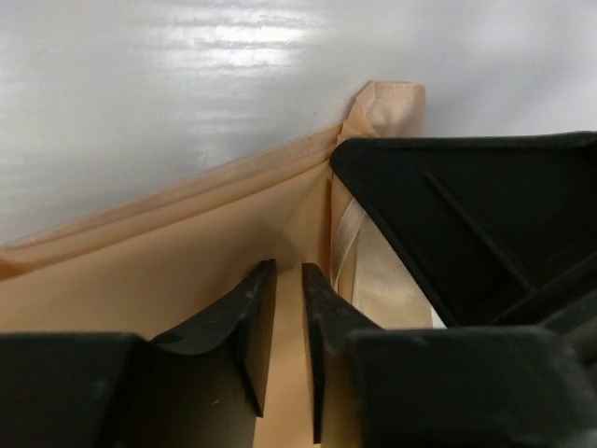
<question>What is the depth value of the surface at (415, 221), in cm? No need to be exact.</question>
<answer>12 cm</answer>
<question>Depth of the surface at (397, 295) from the viewer, in cm? No need to be exact.</question>
<answer>17 cm</answer>
<question>what is distance between the surface at (415, 221) and the surface at (372, 266)
I need it in cm. No need to be exact.</question>
<answer>4 cm</answer>
<question>camera to the surface at (163, 62) distance pls
I need it in cm. No need to be exact.</question>
<answer>10 cm</answer>
<question>Is the surface at (372, 266) farther from the camera than the surface at (542, 81)? Write 1 for yes and 0 for no.</question>
<answer>0</answer>
<question>please estimate depth for the surface at (303, 41)
I need it in cm. No need to be exact.</question>
<answer>12 cm</answer>
<question>Straight-line distance, the surface at (397, 295) to the surface at (303, 41), in cm? No need to be exact.</question>
<answer>11 cm</answer>
<question>Could you estimate how far the surface at (490, 104) is from the camera, in cm? No need to be exact.</question>
<answer>18 cm</answer>
